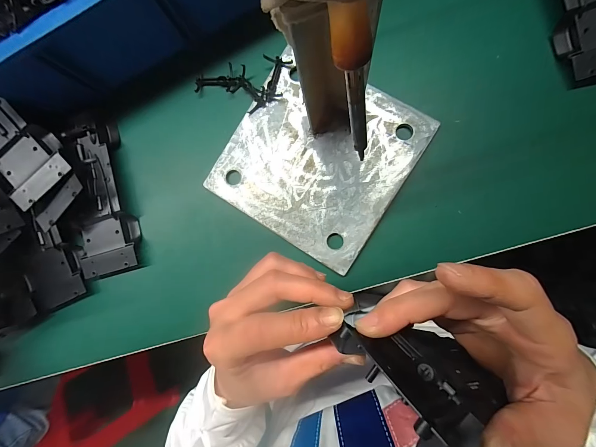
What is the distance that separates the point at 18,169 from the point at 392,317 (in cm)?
41.6

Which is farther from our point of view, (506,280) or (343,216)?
(343,216)

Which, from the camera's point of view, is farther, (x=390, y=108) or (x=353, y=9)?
(x=390, y=108)

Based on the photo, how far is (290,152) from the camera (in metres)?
0.323

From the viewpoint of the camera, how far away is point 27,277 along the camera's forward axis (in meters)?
0.360

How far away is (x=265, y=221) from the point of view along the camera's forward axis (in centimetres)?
32.4

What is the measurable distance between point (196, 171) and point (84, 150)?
0.138m

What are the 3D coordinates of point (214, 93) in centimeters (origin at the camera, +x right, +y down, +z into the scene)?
(-10.2, -16.0, 34.7)

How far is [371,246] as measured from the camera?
0.308 metres

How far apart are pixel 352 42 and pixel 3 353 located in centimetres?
53.0

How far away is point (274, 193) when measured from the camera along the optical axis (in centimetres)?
32.3

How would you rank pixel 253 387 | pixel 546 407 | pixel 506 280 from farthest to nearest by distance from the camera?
pixel 253 387 → pixel 546 407 → pixel 506 280

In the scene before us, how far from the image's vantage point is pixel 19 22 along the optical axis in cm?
25.0

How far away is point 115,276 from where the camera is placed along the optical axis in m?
0.353

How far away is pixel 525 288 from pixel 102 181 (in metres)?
0.404

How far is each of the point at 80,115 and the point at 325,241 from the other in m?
0.333

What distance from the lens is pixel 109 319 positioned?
36.3cm

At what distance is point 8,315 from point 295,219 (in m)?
0.375

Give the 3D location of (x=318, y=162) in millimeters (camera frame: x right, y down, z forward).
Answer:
(24, -69, 317)

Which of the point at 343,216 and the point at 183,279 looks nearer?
the point at 343,216

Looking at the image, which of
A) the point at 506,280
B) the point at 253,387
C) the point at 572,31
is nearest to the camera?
the point at 506,280

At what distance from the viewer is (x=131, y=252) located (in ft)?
1.109

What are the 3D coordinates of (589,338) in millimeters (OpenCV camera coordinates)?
(739, 292, 713)
